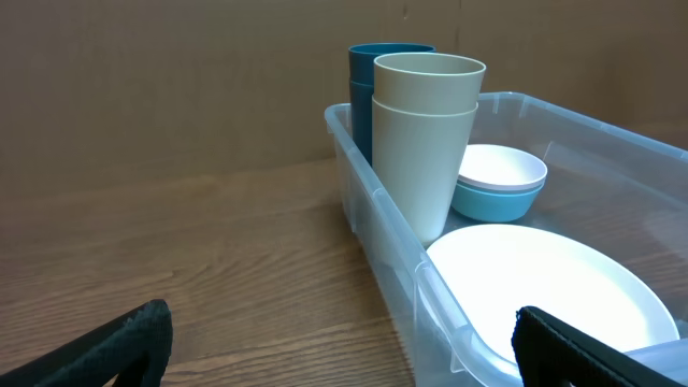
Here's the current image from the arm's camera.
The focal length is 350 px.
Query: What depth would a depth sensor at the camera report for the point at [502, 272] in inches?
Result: 12.9 in
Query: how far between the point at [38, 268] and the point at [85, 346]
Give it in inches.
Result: 17.2 in
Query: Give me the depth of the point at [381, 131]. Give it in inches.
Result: 11.8 in
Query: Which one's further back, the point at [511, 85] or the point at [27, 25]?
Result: the point at [511, 85]
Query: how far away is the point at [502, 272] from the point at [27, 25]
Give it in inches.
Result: 25.2 in
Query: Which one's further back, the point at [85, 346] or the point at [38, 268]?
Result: the point at [38, 268]
